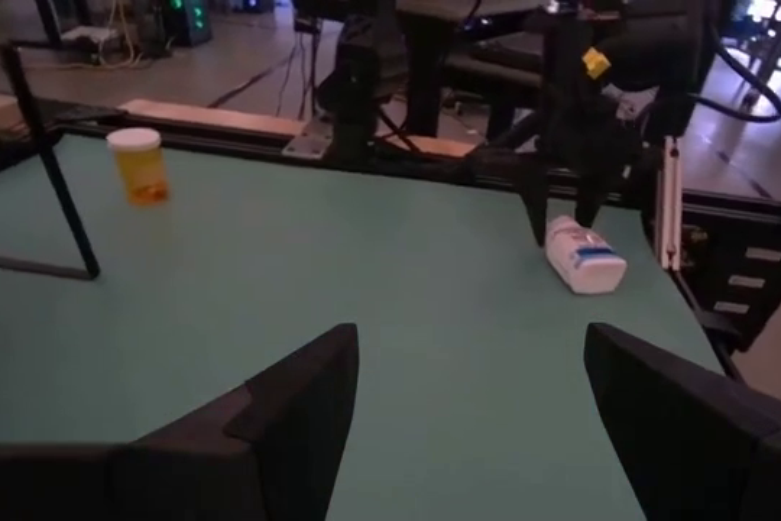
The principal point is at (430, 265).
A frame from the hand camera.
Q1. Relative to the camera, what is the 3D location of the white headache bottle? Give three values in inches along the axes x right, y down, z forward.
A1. (5.5, -0.1, 16.5)

